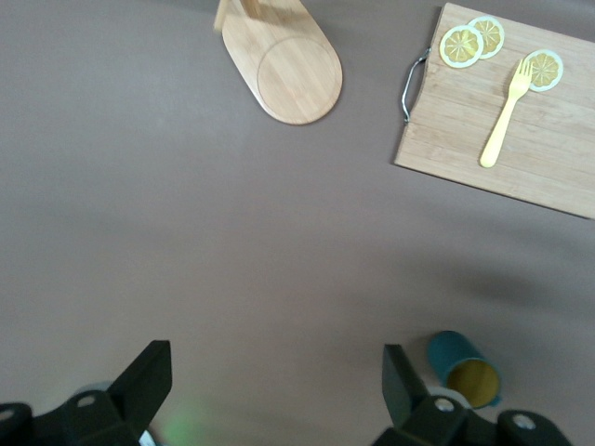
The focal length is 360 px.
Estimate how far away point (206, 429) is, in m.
0.651
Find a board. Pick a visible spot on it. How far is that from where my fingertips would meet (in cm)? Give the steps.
Where the fingertips would meet: at (277, 363), depth ≈ 16.4 cm
Board: at (548, 157), depth ≈ 54.1 cm
Ahead = object depth − fingertip depth = 54.1 − 16.4 = 37.7 cm
Right of the fingertips ≈ 38.5 cm
Down from the fingertips ≈ -16.7 cm
Total distance = √(ahead² + right² + down²) = √(37.7² + 38.5² + (-16.7)²) = 56.4 cm
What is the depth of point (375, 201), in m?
0.576
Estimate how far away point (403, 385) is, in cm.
11.7
